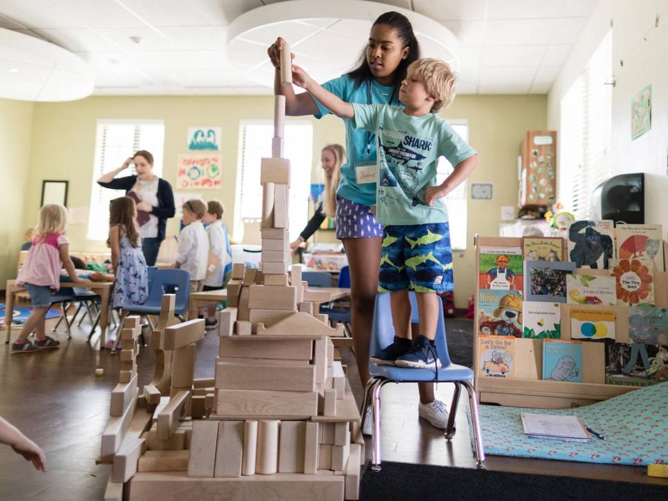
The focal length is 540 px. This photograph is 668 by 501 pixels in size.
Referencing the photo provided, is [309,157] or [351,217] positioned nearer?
[351,217]

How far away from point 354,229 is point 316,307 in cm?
39

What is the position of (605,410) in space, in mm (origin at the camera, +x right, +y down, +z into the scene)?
(1110, 657, 2196)

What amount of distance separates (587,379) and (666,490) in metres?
0.88

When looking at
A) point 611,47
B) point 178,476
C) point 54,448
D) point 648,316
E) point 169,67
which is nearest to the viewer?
point 178,476

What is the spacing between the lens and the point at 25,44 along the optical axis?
551cm

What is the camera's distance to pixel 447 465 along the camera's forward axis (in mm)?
1655

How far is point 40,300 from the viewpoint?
3750mm

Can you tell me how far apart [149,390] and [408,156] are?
3.52ft

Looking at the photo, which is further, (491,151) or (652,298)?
(491,151)

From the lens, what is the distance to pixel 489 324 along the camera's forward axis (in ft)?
8.27

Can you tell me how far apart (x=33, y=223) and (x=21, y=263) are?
3.53ft

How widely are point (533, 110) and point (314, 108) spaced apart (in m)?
6.15

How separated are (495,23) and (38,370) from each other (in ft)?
15.8

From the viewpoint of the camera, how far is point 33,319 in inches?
147

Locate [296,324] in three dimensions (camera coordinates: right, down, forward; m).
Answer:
(-0.09, 0.18, 1.29)

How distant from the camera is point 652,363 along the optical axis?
236cm

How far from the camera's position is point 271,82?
620 centimetres

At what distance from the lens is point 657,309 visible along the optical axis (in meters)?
2.42

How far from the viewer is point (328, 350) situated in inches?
59.4

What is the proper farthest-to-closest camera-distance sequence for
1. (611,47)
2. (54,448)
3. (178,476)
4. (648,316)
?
(611,47) → (648,316) → (54,448) → (178,476)

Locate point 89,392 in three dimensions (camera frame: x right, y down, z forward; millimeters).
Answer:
(-1142, 661, 2509)

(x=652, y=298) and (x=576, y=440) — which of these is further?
(x=652, y=298)
